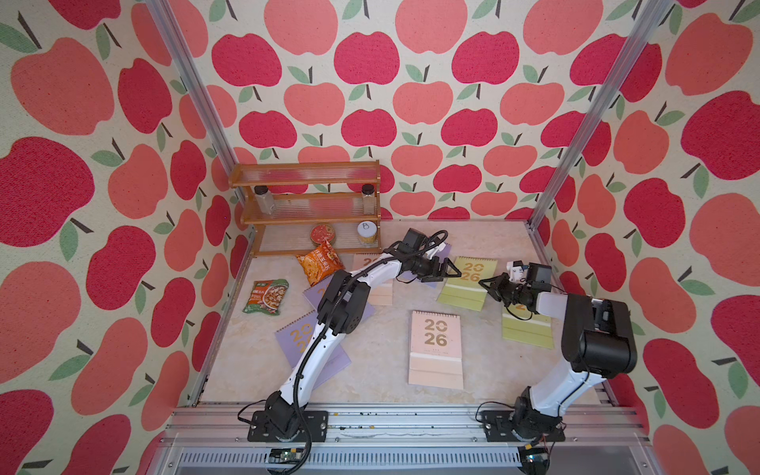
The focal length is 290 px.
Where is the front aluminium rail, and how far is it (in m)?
(608, 447), 0.757 m
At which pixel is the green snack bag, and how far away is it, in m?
(268, 296), 0.980 m
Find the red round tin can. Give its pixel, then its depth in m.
(320, 232), 1.135 m
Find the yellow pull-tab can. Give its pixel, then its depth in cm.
(366, 230), 111.7 cm
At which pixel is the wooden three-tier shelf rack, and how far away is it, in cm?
(291, 208), 116.9 cm
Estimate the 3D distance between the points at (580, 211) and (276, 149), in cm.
107.1
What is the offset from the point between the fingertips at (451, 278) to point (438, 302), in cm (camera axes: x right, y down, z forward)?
-4.0, 8.4, 1.5
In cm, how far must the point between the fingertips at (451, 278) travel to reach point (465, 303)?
9.7
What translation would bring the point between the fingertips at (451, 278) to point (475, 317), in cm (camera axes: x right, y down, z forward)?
7.6, 12.8, -2.3
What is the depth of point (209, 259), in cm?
92.9
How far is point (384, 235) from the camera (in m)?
1.19
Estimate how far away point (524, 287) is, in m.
0.85
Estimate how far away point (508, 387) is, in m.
0.82
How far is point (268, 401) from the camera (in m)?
0.69
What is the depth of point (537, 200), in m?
1.19
